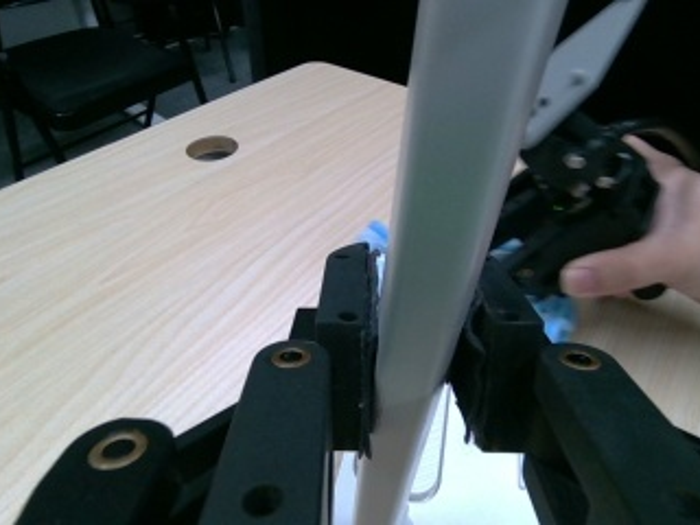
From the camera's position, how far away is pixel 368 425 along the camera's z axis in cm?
8.6

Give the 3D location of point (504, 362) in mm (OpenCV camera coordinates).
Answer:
(25, 16, 76)

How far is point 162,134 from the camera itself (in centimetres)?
48.9

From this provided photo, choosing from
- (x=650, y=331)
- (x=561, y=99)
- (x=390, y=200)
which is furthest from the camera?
(x=390, y=200)

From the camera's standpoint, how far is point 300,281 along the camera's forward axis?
0.331 meters

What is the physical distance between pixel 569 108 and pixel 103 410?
0.910 feet

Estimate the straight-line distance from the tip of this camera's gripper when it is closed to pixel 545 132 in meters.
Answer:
0.141

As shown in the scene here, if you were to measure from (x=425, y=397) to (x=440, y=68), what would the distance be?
5.5 cm

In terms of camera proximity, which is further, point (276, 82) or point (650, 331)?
point (276, 82)

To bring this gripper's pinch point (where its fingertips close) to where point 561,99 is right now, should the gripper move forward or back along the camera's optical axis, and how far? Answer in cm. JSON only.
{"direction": "forward", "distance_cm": 9.4}

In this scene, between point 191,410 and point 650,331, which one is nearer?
point 191,410

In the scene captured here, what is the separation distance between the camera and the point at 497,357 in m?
0.076

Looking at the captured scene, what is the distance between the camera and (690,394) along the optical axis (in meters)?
0.262

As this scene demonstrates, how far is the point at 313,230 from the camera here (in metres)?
0.372

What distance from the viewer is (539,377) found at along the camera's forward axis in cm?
7.1

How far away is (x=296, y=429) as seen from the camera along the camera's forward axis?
5.7 centimetres

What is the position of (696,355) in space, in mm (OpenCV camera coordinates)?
(214, 57, 282)

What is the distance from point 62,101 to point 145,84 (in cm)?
19.0

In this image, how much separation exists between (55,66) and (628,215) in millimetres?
1306

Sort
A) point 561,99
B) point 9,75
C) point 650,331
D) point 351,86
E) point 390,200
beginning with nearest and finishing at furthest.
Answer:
point 561,99 < point 650,331 < point 390,200 < point 351,86 < point 9,75

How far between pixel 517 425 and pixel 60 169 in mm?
477

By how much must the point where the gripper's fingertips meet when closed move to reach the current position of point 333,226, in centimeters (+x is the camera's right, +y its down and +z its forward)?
(-2.7, -3.6, 26.2)

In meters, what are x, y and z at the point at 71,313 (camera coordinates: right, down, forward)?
(-0.178, 0.033, 0.310)

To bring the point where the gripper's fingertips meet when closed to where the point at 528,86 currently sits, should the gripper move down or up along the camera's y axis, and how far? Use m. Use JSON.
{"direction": "up", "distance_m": 0.027}

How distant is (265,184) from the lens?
1.373ft

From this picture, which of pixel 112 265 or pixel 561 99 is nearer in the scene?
pixel 561 99

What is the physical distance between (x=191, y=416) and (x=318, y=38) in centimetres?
140.1
